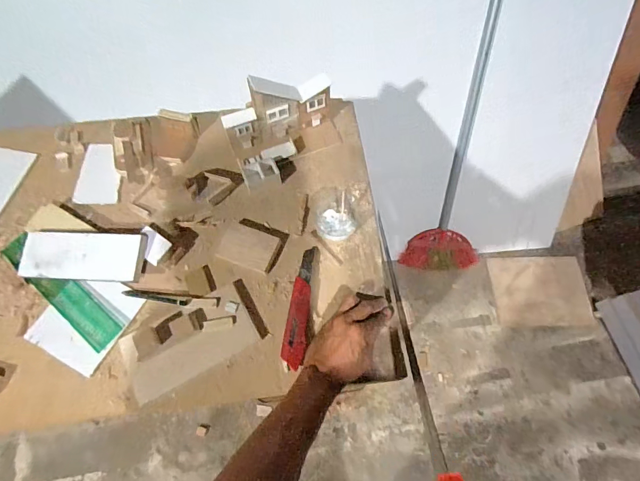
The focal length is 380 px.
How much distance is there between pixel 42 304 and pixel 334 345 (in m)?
0.426

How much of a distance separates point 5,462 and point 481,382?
1.425 m

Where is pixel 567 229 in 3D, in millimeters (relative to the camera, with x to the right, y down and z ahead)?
(948, -44, 1447)

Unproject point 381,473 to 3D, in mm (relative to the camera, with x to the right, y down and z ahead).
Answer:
(184, 690, 1122)

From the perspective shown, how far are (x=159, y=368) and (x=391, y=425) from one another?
88.1cm

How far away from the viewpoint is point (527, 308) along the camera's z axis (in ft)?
4.312

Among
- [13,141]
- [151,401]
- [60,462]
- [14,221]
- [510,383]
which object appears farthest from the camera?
[510,383]

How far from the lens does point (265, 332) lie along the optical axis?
0.550 meters

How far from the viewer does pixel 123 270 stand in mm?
540

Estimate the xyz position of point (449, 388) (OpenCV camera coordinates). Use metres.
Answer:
(0.426, 0.483, 1.240)

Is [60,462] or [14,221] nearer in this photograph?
[14,221]

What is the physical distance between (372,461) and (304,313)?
82.6 centimetres

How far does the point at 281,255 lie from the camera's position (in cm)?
60.5

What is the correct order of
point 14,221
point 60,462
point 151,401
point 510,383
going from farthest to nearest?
point 510,383
point 60,462
point 14,221
point 151,401

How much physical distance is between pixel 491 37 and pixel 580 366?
1.070 m

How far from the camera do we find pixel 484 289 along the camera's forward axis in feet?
4.429

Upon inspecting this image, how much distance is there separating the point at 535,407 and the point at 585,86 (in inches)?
39.96

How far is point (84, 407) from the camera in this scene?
0.506m

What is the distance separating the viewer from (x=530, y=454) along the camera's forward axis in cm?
116.2

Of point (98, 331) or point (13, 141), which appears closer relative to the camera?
point (98, 331)

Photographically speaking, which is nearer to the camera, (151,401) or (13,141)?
(151,401)

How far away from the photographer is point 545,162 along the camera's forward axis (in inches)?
51.14

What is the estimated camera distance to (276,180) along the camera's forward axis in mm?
650
